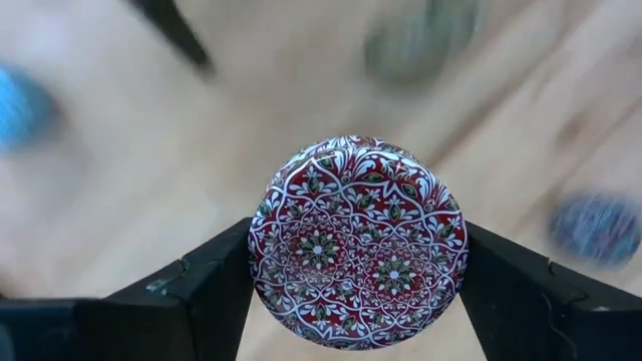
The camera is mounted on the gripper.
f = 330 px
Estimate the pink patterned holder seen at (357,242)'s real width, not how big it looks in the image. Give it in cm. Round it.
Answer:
6
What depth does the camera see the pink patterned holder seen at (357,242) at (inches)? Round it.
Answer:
3
